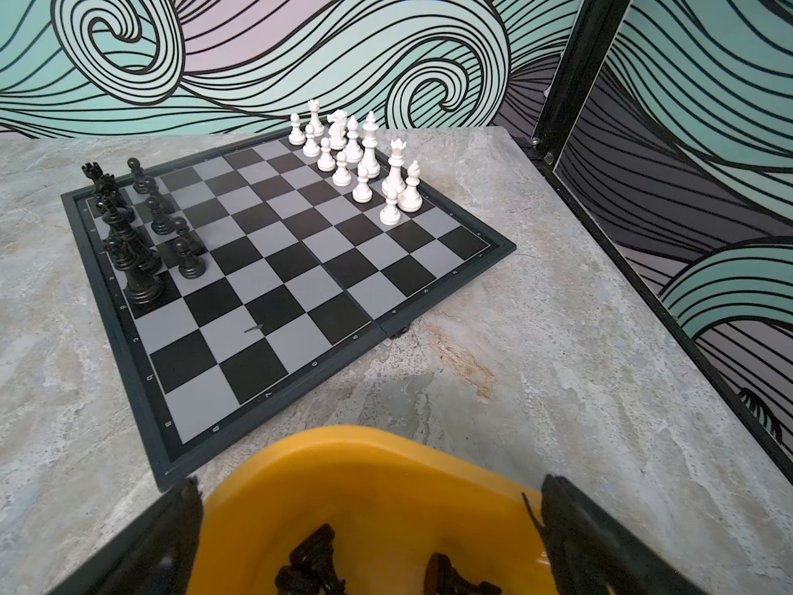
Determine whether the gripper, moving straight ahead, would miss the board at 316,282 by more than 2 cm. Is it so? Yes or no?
yes
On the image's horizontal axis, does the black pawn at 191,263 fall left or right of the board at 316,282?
left
